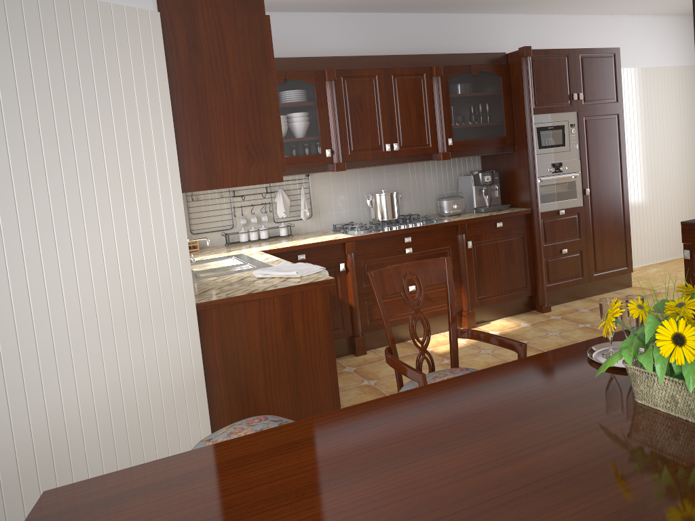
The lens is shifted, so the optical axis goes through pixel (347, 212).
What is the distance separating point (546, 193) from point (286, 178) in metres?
2.03

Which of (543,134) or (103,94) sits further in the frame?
(543,134)

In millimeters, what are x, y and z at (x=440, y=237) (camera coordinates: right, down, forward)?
(668, 177, 4324)

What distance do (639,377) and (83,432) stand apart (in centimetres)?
166

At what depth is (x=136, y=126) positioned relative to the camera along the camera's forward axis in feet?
7.05

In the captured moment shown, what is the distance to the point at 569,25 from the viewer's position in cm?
548

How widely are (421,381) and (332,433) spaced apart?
1.78 ft

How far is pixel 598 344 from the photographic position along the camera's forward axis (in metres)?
1.60

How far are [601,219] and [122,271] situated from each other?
407 cm

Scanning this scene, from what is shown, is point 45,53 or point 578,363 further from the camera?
point 45,53

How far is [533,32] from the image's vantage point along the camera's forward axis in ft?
17.5

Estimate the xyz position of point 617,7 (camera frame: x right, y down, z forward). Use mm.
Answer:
(2420, -1838, 5367)

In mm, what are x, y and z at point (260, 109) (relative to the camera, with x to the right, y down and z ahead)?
(-360, -429, 2499)

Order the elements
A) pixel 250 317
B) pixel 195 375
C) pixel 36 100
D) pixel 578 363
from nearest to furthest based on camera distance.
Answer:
pixel 578 363
pixel 36 100
pixel 195 375
pixel 250 317

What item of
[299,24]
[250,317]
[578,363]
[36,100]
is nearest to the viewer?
[578,363]

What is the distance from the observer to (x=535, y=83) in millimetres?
4622

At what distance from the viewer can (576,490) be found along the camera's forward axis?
3.17 ft

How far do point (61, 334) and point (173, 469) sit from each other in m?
0.92

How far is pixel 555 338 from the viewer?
13.2 feet

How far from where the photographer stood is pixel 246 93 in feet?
8.11

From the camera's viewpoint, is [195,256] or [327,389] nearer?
[327,389]

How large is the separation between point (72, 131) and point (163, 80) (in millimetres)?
435

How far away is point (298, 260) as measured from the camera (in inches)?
153
